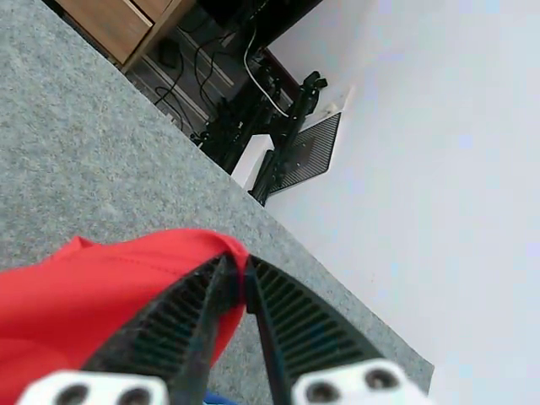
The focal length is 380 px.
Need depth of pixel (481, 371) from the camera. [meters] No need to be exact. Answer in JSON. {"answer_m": 0.45}
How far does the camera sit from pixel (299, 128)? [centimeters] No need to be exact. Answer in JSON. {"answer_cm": 110}
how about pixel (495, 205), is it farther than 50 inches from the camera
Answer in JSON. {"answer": false}
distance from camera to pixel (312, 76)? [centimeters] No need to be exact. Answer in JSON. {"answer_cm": 116}
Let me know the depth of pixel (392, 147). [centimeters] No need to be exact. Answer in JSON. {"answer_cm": 78}
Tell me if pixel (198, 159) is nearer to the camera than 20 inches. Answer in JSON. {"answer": true}
